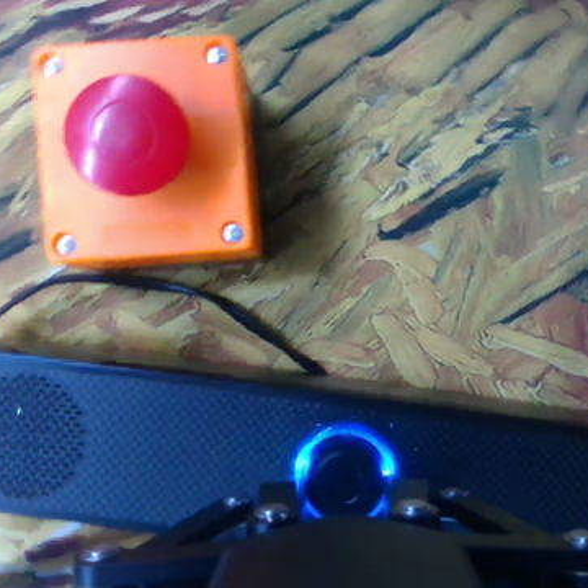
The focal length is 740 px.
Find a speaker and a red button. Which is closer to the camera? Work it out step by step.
Speaker: at (54, 435), depth ≈ 26.5 cm
Red button: at (124, 123), depth ≈ 23.0 cm
Compare the depths: 23.0 < 26.5
Closer to the camera: red button
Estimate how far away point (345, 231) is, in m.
0.33
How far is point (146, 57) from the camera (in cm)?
25.9
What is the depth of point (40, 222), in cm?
32.0
